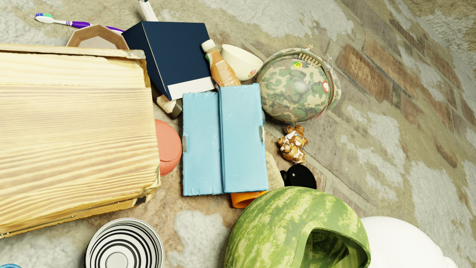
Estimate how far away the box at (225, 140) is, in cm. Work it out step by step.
Edge pixels: (225, 87), (225, 193)
Real size ≈ 22.0 cm
Size in the image = 193 - 87 = 106 px
Focal length ≈ 340 px
Distance from the camera = focal length · real size / size in the image = 340 · 22.0 / 106 = 70.6 cm
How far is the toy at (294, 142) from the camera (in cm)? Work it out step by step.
Edge pixels: (296, 125), (296, 163)
Real size ≈ 10.4 cm
Size in the image = 163 - 125 = 38 px
Distance from the camera = focal length · real size / size in the image = 340 · 10.4 / 38 = 93.1 cm
